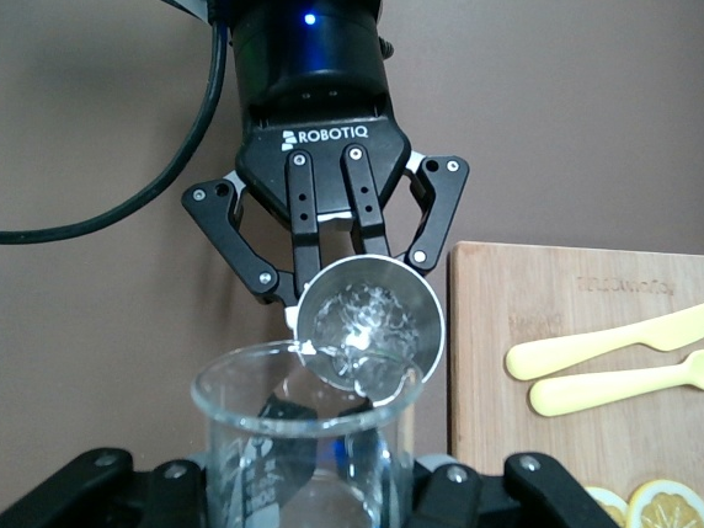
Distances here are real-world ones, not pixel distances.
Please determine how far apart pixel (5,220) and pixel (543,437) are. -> Around 39 centimetres.
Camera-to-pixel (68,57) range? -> That's 38 centimetres.
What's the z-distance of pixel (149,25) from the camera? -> Somewhere near 39 centimetres.
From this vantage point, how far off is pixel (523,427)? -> Maybe 29 centimetres.
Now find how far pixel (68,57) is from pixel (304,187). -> Around 31 centimetres, point to point.
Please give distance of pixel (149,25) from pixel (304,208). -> I get 30 centimetres.
